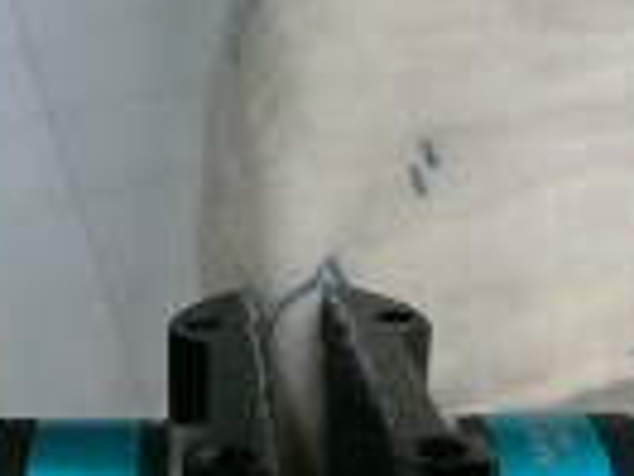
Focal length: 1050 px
point 511,146 depth (from camera): 6.6 inches
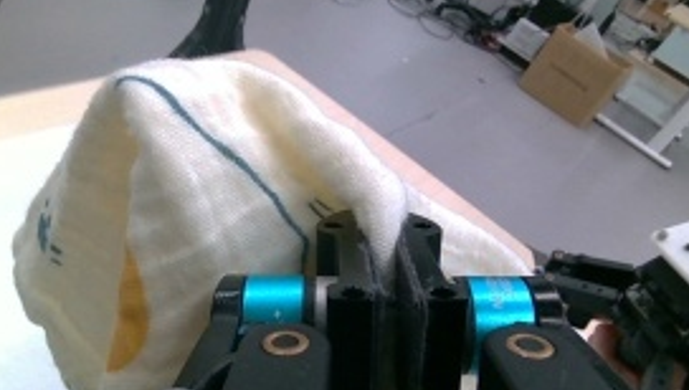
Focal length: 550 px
point 1,340 depth (from camera): 11.6 inches
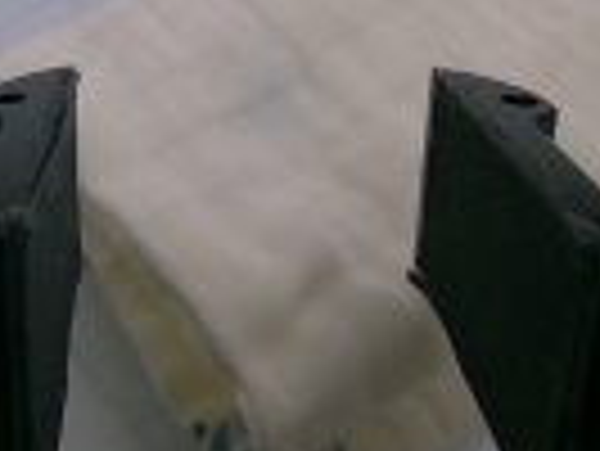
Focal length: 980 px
point 133,74 depth (from camera): 5.5 inches
